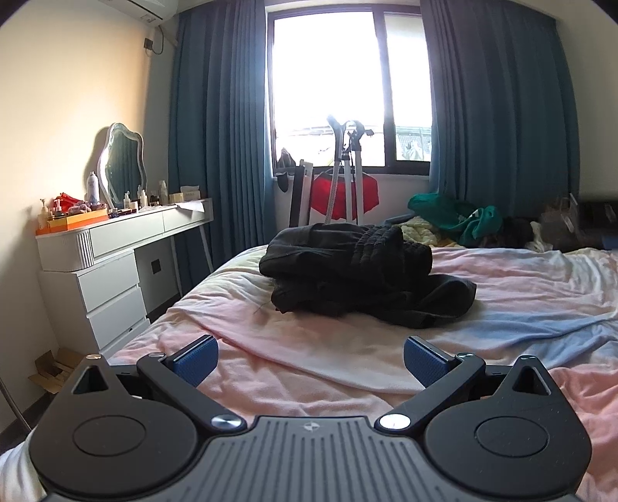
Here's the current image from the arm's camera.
1. Depth to pixel (461, 321), please. Use centimeters.
43
2. What is the true 3D distance from pixel (171, 298) to pixel (381, 204), in centimeters?
166
3. How much distance lies between pixel (212, 262) and pixel (160, 208), point to point, in centimeters?
70
4. Could you check if pixel (171, 298) is closer to the camera than 100 cm? Yes or no?
No
5. which one closer to camera, pixel (423, 409) or pixel (507, 343)?
pixel (423, 409)
